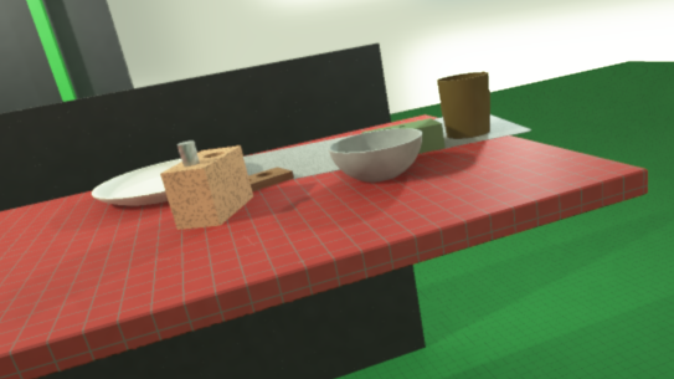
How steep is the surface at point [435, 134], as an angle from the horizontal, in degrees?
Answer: 90°
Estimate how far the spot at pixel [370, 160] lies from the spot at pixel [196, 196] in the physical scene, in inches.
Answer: 8.3 inches
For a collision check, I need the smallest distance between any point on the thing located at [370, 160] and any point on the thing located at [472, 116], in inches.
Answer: 4.8 inches
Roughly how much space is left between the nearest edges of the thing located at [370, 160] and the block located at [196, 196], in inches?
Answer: 4.4 inches
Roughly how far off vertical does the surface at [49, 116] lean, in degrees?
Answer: 0°
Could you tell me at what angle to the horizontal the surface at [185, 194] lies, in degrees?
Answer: 90°
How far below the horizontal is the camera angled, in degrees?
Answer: 16°
